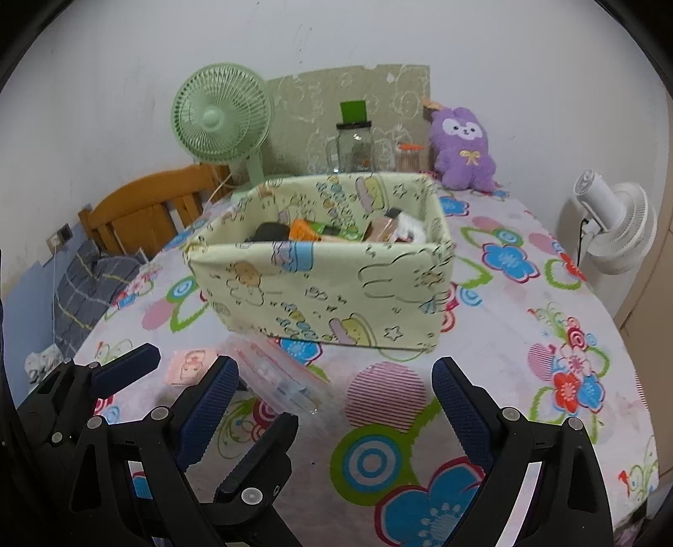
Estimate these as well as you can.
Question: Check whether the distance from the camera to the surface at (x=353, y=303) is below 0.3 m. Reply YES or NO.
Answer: YES

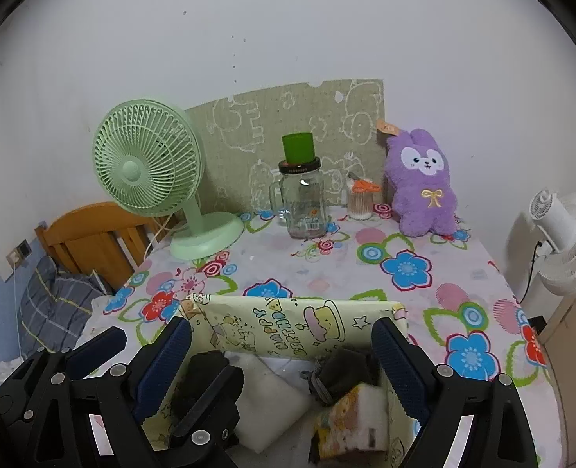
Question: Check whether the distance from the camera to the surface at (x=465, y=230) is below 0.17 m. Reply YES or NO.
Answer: NO

